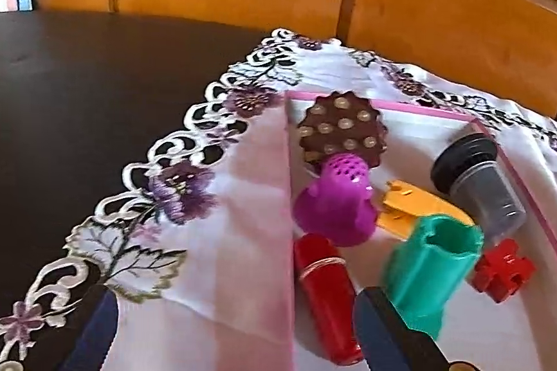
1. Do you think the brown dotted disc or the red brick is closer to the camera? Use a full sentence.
Of the brown dotted disc and the red brick, the shallower in depth is the red brick.
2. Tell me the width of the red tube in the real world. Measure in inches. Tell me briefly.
The red tube is approximately 1.0 inches in width.
